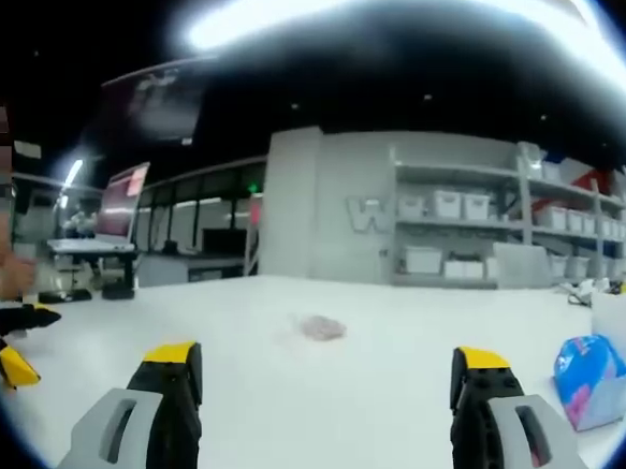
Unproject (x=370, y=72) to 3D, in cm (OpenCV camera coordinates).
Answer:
(62.0, -181.2, 200.5)

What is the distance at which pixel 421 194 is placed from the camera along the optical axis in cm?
256.7

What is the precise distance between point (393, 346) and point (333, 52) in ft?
8.35

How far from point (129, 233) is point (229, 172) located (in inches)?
145.34

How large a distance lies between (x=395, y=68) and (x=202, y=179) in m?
3.79

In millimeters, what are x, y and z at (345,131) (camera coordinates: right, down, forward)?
(446, -1467, 2984)

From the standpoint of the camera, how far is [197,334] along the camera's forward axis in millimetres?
323

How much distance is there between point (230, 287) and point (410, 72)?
261.8cm

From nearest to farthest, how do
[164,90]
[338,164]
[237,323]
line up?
[237,323] → [164,90] → [338,164]

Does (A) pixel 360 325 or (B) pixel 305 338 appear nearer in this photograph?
(B) pixel 305 338

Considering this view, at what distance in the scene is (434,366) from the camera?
0.25m

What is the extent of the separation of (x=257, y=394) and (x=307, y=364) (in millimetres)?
98

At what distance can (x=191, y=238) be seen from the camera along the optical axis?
12.976ft

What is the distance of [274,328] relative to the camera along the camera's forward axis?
406 mm

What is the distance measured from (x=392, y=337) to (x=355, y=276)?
2416 millimetres

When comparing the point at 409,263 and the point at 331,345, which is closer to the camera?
the point at 331,345

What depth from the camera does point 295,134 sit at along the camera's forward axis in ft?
10.02

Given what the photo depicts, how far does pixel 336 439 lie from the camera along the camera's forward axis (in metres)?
0.13

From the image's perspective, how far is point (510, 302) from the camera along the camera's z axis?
1.853ft

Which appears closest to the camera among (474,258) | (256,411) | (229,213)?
(256,411)

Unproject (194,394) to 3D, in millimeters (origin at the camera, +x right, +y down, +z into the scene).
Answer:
(-53, 70, 72)

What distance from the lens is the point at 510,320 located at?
1.251ft

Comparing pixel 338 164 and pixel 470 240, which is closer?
pixel 470 240
